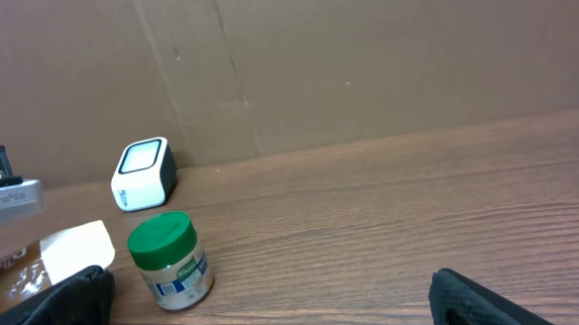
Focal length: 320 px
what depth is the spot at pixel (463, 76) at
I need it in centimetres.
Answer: around 54.7 centimetres
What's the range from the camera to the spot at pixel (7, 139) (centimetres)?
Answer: around 72.0 centimetres
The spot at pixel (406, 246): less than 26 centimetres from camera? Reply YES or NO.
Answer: NO
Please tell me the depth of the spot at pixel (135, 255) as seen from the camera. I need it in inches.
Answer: around 11.8 inches
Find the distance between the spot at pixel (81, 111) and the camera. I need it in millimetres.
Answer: around 663 millimetres
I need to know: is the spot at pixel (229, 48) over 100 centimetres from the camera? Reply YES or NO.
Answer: NO
